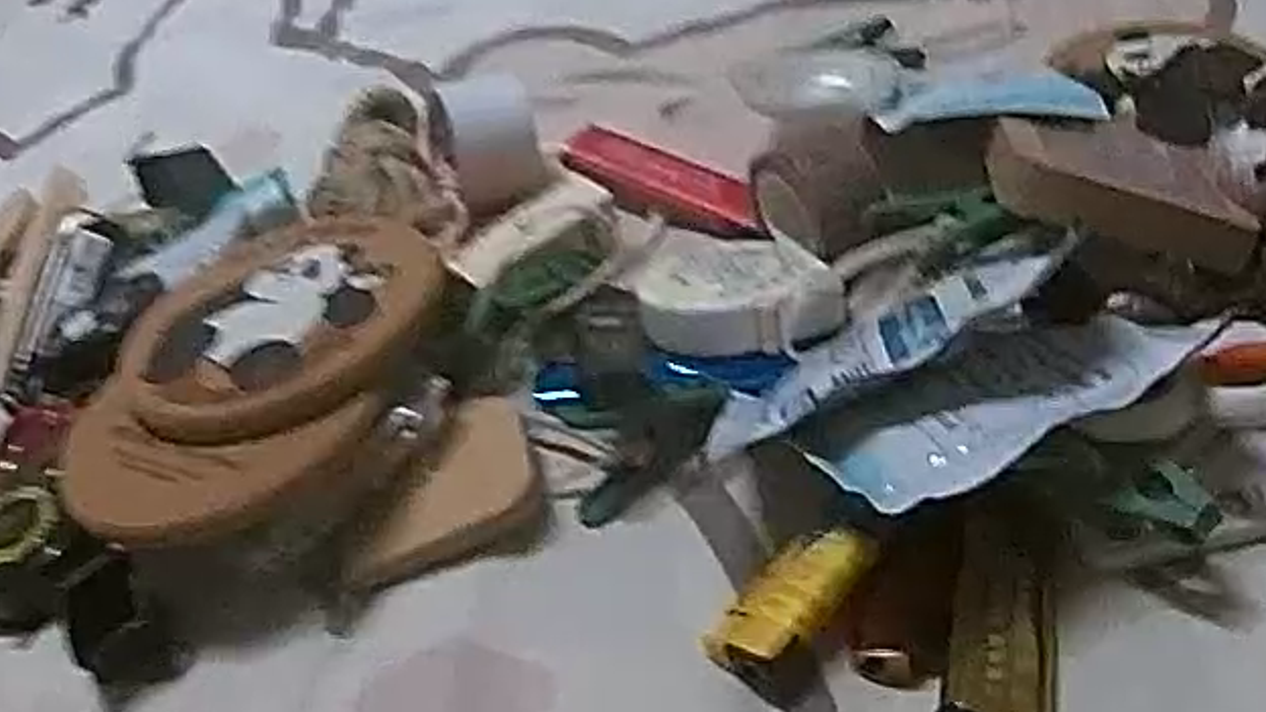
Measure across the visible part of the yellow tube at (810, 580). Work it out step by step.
Real size ≈ 4.1 cm
Endpoints: (735, 668), (854, 530)
Apparent size = √((854 − 735)² + (668 − 530)²) = 182 px
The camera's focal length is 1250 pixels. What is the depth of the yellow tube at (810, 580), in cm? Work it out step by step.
Depth = focal length × real size / apparent size = 1250 × 4.1 / 182 = 28.2 cm
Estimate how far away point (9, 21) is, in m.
0.639
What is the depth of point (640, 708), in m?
0.266
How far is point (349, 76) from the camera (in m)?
0.501
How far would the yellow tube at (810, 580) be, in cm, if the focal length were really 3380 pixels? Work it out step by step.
Depth = focal length × real size / apparent size = 3380 × 4.1 / 182 = 76.1 cm
